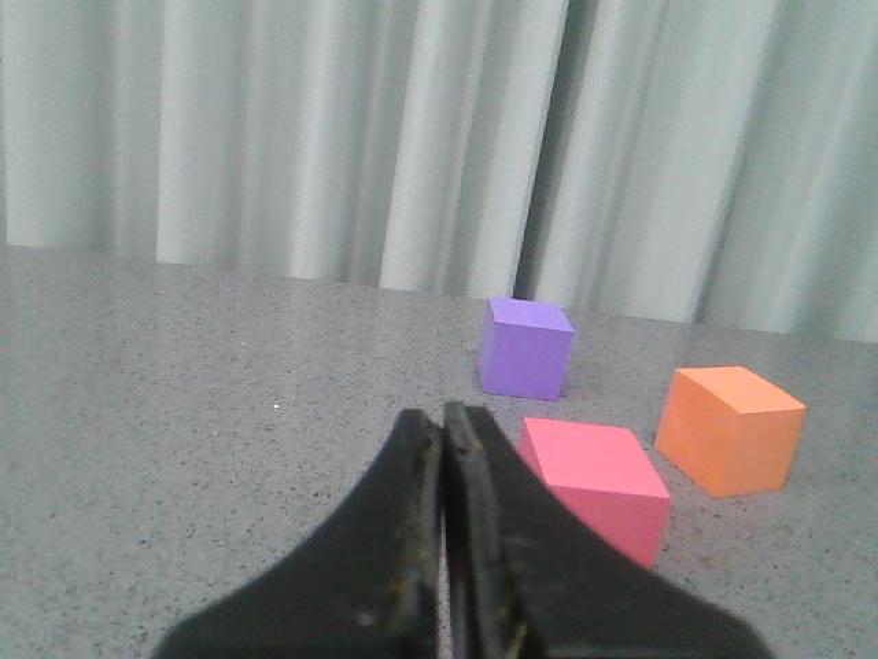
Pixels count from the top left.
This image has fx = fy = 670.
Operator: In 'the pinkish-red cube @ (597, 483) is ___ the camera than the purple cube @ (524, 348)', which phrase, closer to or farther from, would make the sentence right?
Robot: Closer to.
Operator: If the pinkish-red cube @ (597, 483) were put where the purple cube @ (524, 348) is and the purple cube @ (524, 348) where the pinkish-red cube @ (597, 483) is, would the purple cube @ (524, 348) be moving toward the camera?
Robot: Yes.
